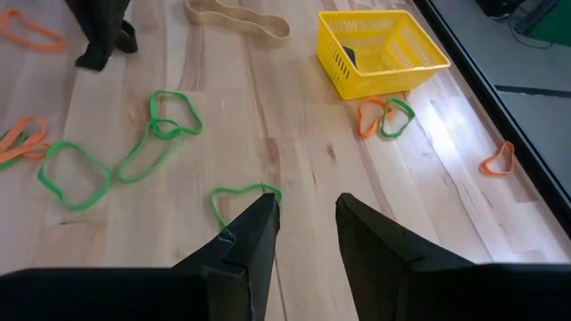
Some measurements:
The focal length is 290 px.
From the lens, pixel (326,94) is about 0.370 meters away.
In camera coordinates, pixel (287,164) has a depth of 0.302 meters.
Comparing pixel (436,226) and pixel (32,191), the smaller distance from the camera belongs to pixel (32,191).
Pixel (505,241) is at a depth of 0.319 meters.
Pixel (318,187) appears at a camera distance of 0.297 meters.
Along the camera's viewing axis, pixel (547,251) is 0.325 meters out.
